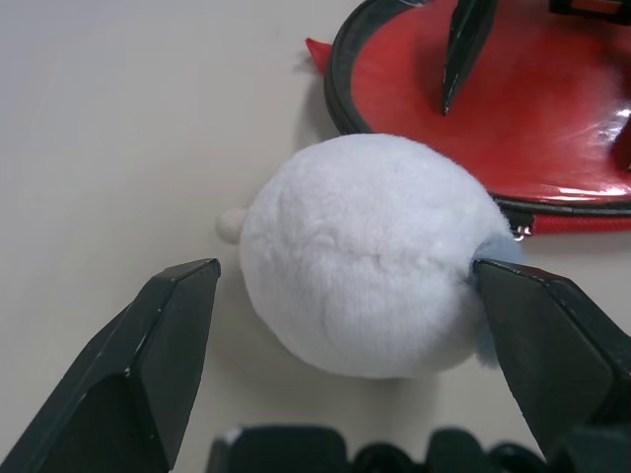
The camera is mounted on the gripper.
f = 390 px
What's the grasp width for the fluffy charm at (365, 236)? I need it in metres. I'd say 0.069 metres.
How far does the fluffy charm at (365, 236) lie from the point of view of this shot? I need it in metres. 0.090 metres from the camera.
